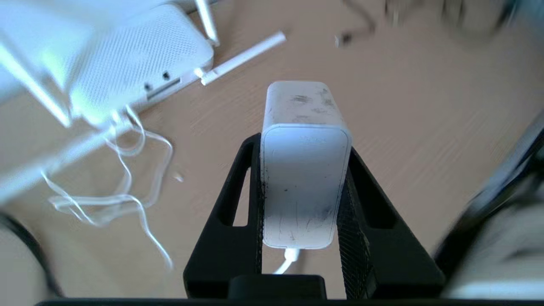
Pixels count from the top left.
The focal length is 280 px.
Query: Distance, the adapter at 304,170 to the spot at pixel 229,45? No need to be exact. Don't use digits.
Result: forty-five centimetres
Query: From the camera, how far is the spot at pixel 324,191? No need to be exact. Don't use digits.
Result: eleven centimetres
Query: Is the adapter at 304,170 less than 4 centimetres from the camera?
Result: no
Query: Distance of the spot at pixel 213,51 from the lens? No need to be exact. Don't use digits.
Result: forty-nine centimetres
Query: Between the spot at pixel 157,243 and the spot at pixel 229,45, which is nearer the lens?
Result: the spot at pixel 157,243
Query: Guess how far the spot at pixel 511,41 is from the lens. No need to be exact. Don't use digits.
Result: sixty-three centimetres
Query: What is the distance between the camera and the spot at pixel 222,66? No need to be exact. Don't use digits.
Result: forty-six centimetres
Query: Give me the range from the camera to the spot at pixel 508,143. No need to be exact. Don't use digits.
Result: fifty-three centimetres
